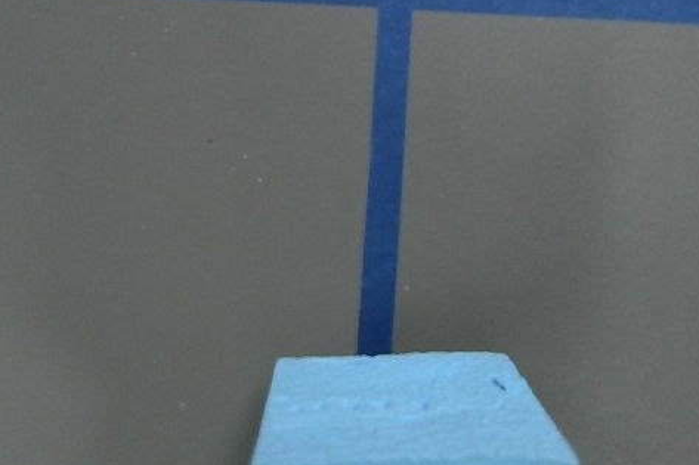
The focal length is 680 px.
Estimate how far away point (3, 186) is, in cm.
20.2
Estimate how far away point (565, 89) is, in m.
0.196
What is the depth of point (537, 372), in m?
0.191
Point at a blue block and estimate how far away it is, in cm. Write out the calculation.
Pixel: (420, 427)
Opposite edges: (260, 428), (556, 428)
Span in the image = 556 - 260 = 296 px
Actual span ≈ 5.5 cm
Depth = focal length * actual span / span in the image = 680 * 5.5 / 296 = 12.6 cm
